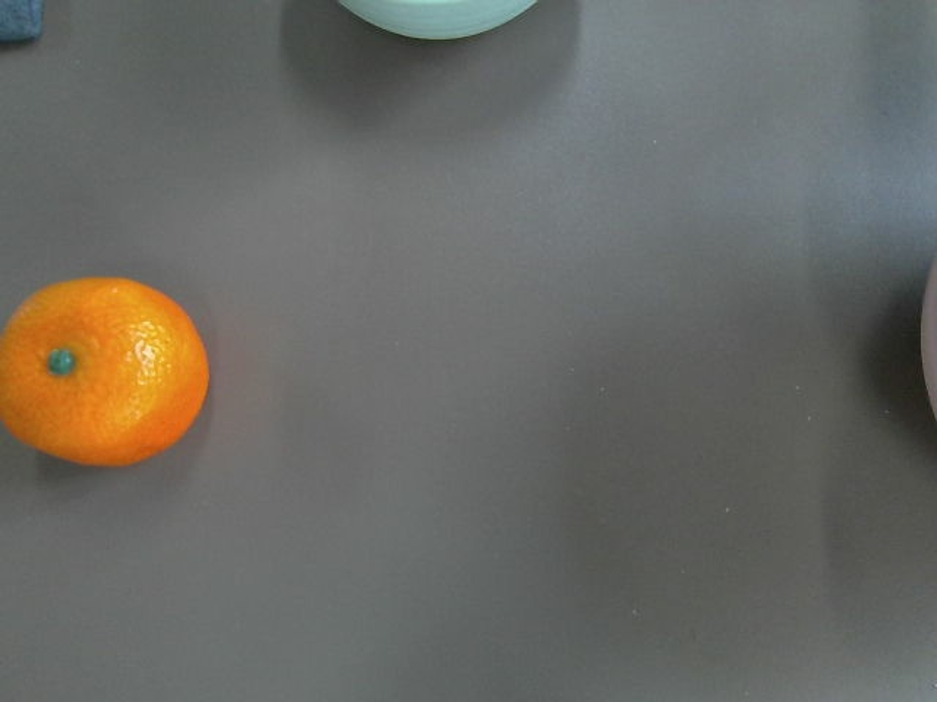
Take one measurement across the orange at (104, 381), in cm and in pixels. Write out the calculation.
Real size ≈ 6.8 cm
Edge pixels: (104, 278), (104, 465)
Size in the image = 465 - 278 = 187 px
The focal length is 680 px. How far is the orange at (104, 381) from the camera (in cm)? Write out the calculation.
Distance = focal length · real size / size in the image = 680 · 6.8 / 187 = 24.7 cm
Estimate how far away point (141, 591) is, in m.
0.27
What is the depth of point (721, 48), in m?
0.30
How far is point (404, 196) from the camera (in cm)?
29.7
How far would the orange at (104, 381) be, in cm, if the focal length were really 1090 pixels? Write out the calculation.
Distance = focal length · real size / size in the image = 1090 · 6.8 / 187 = 39.6 cm
